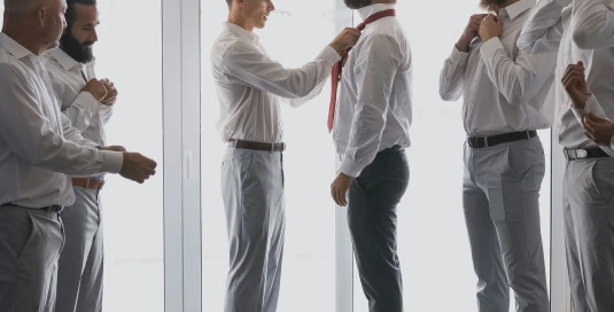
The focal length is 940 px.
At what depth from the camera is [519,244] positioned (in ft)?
12.0

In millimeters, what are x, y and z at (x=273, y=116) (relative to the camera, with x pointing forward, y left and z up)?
(4107, 146, 174)

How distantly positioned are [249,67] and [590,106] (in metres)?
1.57

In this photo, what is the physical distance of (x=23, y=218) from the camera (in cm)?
280

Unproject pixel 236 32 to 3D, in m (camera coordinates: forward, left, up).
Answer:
(4.09, 0.31, 0.54)

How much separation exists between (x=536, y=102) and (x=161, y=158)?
1.81 metres

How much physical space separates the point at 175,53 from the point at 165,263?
1006 millimetres

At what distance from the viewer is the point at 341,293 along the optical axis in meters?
4.63

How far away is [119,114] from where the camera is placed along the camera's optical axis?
14.5 feet

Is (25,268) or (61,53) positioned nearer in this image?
(25,268)

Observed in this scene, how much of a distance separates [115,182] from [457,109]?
67.3 inches

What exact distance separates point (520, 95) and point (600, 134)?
2.86 feet

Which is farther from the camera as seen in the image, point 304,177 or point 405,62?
point 304,177

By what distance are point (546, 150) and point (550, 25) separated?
1494 mm

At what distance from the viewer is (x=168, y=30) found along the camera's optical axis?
4.45 metres

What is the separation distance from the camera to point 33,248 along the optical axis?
9.16 ft

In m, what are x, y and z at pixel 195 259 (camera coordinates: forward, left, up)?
(4.52, 0.53, -0.50)

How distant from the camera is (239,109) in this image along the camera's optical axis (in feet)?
13.3

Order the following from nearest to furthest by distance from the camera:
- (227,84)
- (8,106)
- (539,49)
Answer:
(8,106), (539,49), (227,84)

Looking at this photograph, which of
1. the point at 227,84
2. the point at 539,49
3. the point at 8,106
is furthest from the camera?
the point at 227,84

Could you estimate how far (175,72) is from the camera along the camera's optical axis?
4464 millimetres

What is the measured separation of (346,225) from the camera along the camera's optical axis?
4603 mm

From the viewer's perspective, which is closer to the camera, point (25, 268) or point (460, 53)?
point (25, 268)
